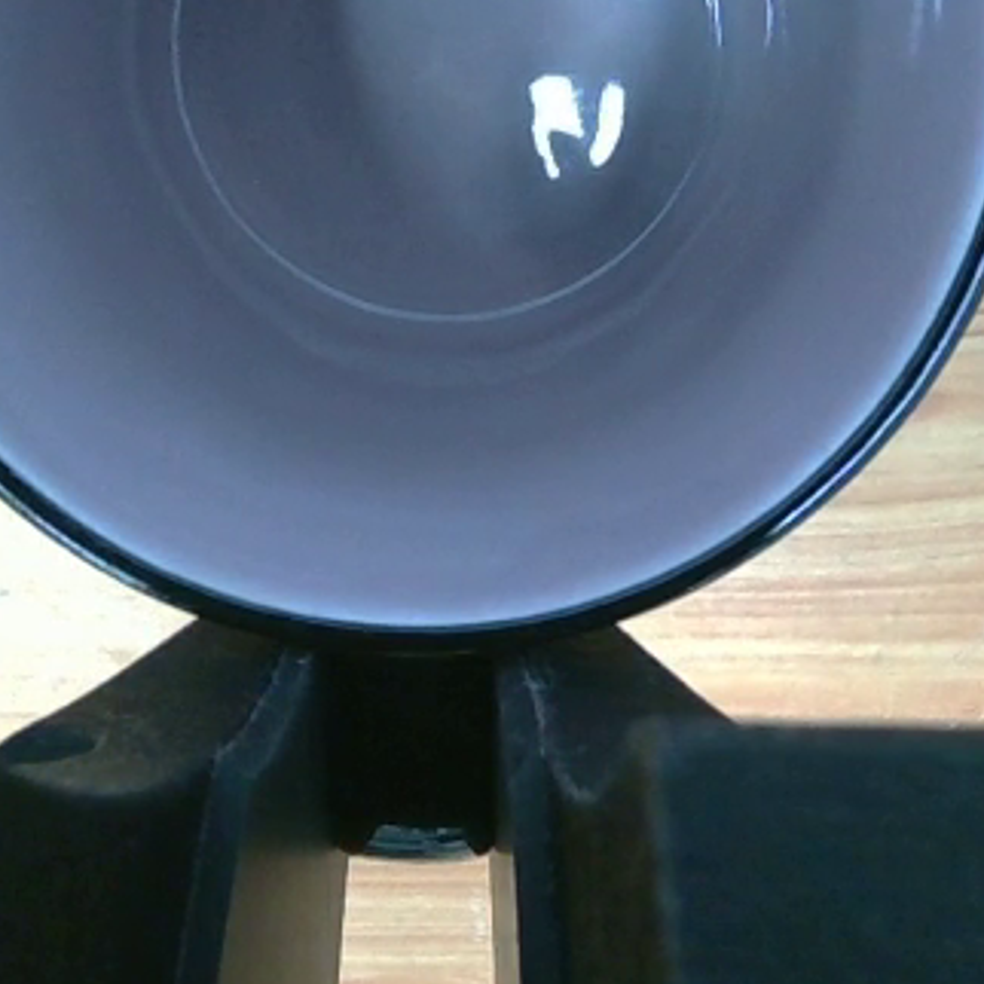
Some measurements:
The gap between the jaw tips and the greyish-purple cup is about 5.1 centimeters.
